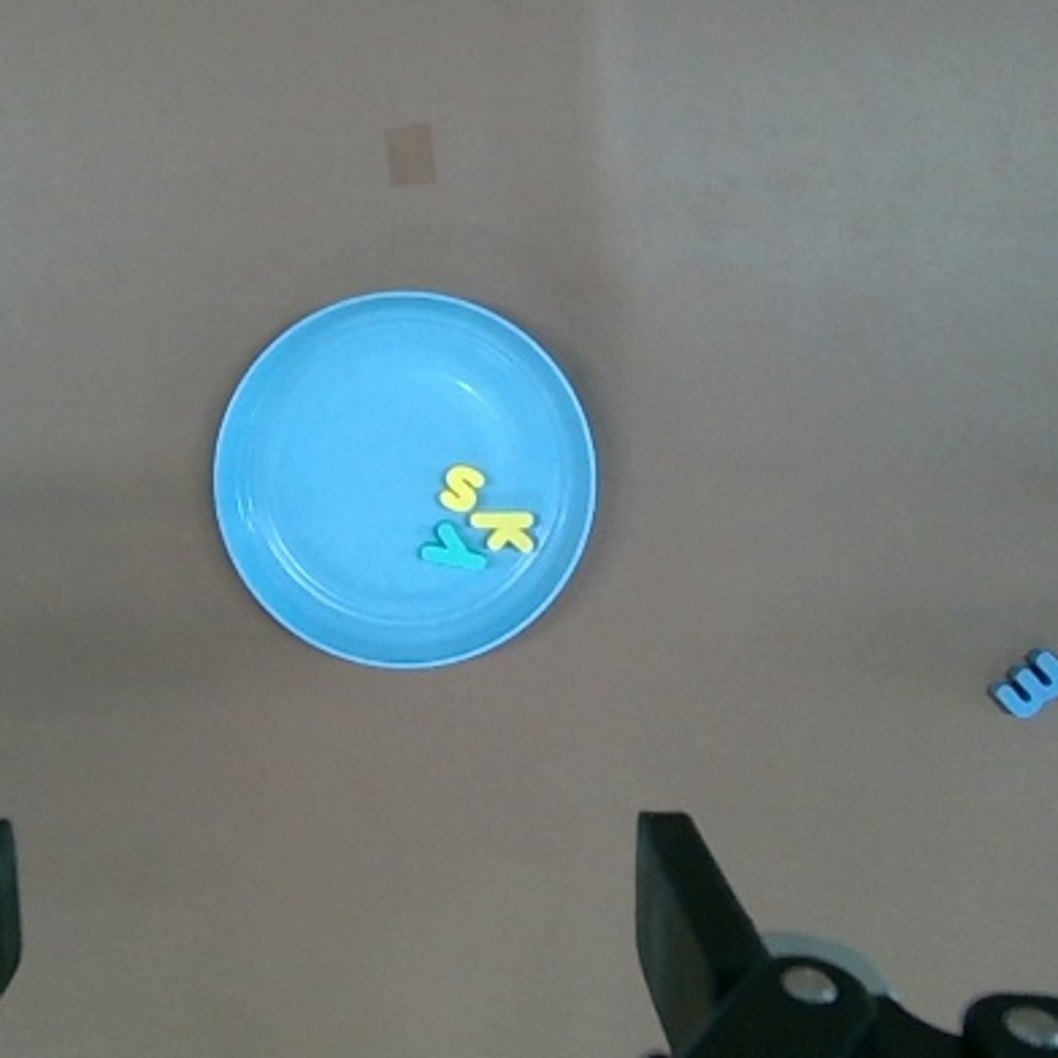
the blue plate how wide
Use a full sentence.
The estimated width of the blue plate is 0.196 metres.
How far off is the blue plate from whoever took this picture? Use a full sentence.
The range from the camera to the blue plate is 0.554 metres.
